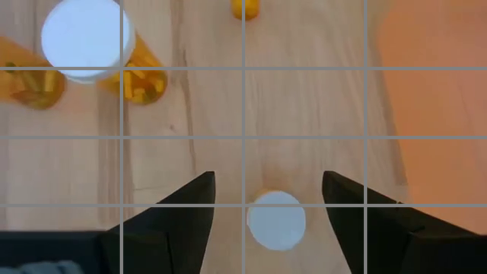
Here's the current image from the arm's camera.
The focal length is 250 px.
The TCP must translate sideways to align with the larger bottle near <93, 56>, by 86 millimeters to the left.
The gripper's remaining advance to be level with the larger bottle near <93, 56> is 32 millimeters.
